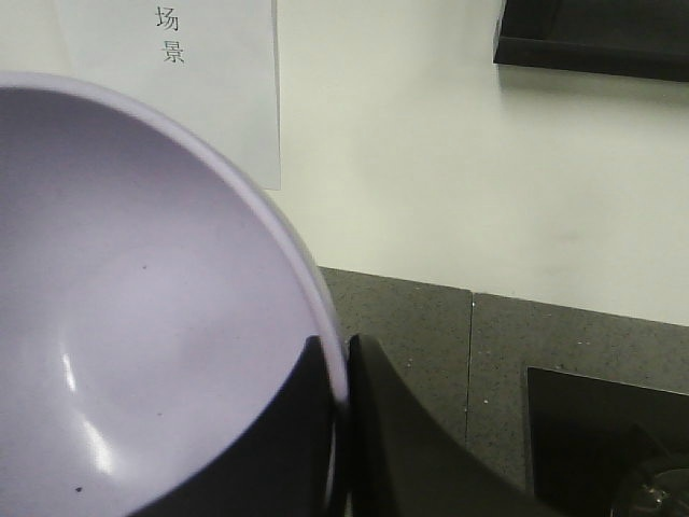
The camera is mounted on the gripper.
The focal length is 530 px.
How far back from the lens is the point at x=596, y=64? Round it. ~16 in.
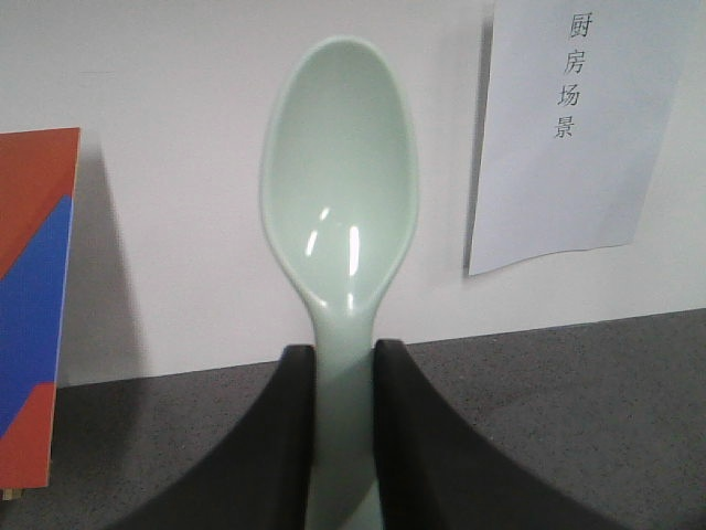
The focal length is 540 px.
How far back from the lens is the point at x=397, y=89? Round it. ~5 in.
